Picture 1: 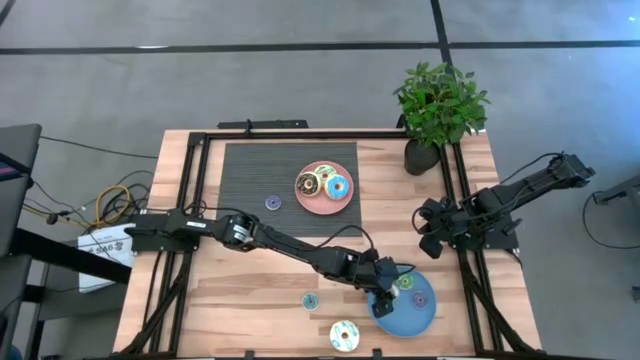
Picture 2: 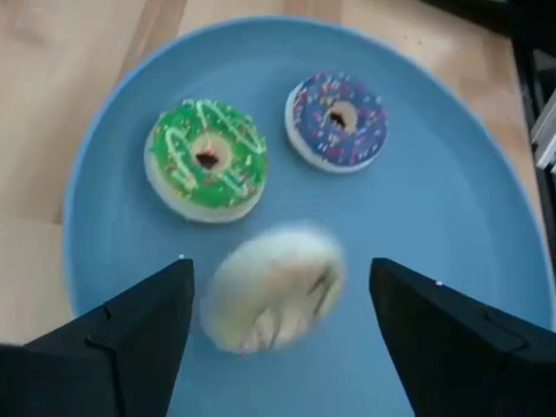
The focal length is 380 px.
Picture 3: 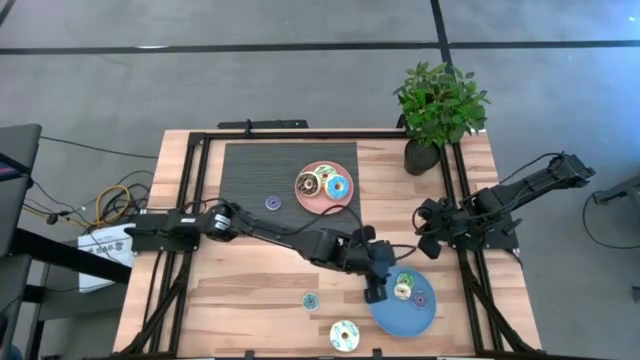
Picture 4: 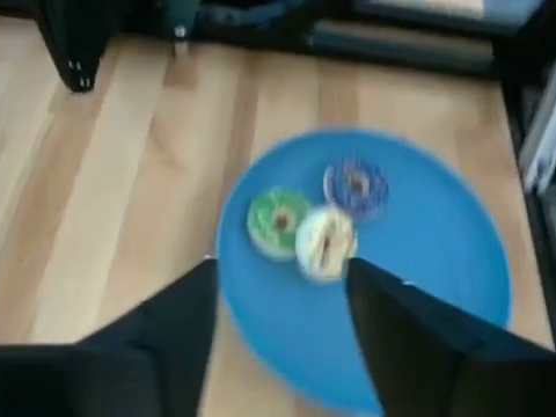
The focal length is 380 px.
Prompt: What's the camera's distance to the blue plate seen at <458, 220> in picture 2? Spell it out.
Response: seven inches

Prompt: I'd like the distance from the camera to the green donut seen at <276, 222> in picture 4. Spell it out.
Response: ten inches

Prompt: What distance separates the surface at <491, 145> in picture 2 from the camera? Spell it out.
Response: seven inches

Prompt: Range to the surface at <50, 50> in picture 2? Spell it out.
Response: six inches

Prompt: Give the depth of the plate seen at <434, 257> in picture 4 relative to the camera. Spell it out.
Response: eleven inches

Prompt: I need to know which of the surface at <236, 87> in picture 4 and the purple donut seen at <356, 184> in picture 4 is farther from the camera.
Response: the surface at <236, 87> in picture 4

